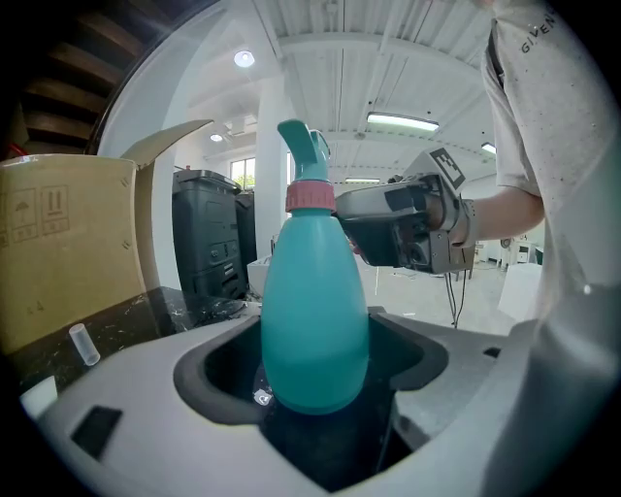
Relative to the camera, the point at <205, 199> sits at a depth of seven hundred eighteen millimetres.
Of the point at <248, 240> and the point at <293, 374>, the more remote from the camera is the point at <248, 240>.
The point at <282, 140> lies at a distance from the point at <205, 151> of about six thousand one hundred thirty-one millimetres.
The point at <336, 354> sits eighty-one millimetres from the camera.
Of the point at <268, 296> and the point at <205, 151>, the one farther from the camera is the point at <205, 151>.
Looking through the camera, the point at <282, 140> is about one thousand one hundred twenty-one millimetres away.
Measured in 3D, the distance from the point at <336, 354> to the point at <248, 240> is one thousand three hundred sixty-seven millimetres.
